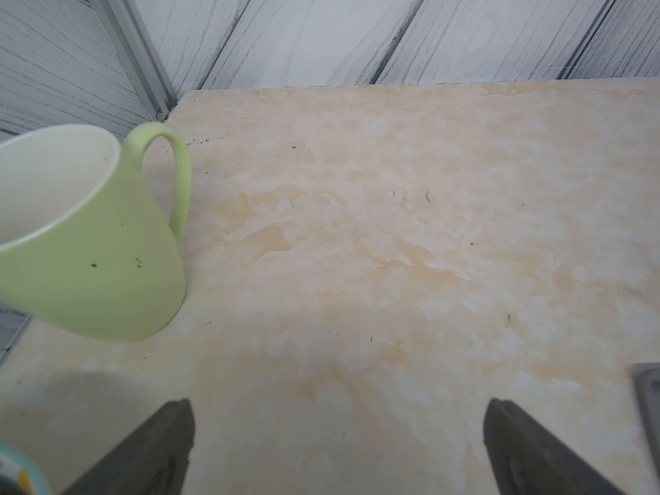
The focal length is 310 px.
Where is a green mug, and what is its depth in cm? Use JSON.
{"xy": [64, 245], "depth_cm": 11.9}
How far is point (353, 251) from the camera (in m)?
0.219
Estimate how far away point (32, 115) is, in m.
0.272
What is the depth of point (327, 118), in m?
0.322
